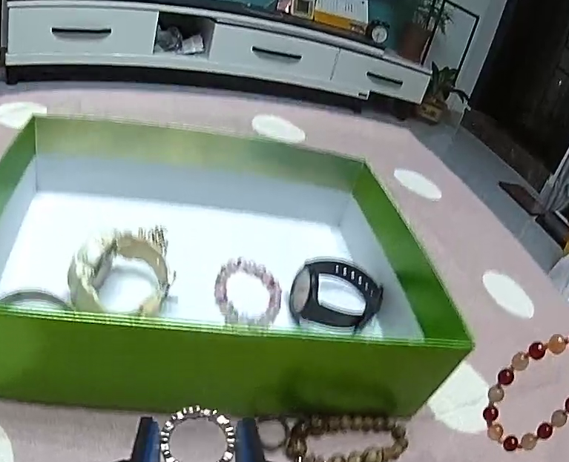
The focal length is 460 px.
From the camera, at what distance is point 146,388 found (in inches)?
7.98

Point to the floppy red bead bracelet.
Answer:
(540, 388)

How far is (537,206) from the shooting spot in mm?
2145

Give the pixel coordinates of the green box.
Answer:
(196, 364)

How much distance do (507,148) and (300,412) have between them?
2.878m

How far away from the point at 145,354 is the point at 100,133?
0.674 feet

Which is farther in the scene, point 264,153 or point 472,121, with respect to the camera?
point 472,121

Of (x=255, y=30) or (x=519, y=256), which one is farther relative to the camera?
(x=255, y=30)

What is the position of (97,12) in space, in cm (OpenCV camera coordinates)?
(-67.0, -88.8, 153.7)

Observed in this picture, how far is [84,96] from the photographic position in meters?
0.504

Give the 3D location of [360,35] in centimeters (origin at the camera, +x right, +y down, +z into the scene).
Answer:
(42.2, -100.8, 217.5)

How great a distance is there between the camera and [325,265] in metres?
0.335

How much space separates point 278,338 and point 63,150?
0.787ft

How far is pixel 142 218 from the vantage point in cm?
34.9

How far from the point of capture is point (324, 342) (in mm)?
201

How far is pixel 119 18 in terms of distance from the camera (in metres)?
1.587

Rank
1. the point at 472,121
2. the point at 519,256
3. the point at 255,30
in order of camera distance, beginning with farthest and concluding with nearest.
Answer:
the point at 472,121 → the point at 255,30 → the point at 519,256

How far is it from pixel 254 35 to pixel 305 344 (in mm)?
1882

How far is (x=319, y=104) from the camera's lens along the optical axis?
222.2cm
